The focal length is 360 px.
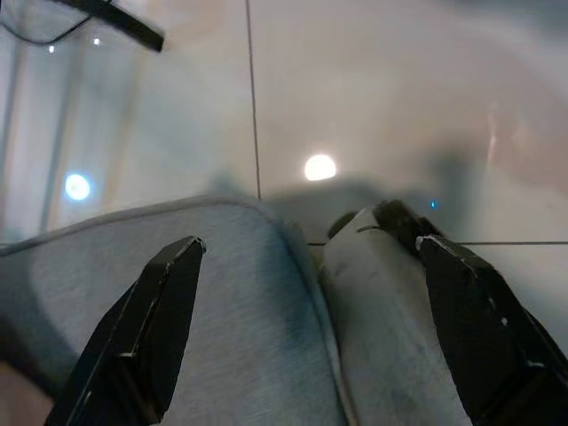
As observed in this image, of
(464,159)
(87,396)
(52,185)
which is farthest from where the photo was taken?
(52,185)

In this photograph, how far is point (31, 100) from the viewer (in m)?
0.681

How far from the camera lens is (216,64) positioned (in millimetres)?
583

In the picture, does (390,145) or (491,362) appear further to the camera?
(390,145)

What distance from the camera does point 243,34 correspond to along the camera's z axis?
0.570 m

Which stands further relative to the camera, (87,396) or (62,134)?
(62,134)

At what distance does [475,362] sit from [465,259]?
0.94 inches

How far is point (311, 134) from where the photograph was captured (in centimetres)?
55.0

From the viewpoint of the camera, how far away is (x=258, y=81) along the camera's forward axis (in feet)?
1.863

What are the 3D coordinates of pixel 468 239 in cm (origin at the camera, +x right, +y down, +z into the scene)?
(24.7, 3.8, 49.3)

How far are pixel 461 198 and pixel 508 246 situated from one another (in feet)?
0.281

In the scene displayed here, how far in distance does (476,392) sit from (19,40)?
2.856 ft

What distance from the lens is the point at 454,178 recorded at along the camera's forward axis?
49.5 cm

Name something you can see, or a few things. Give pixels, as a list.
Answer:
- tiled floor [382, 98]

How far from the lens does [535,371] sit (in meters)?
0.066

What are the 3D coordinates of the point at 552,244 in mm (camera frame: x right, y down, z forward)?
(341, 43, 464)

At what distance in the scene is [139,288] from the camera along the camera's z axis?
0.262 ft
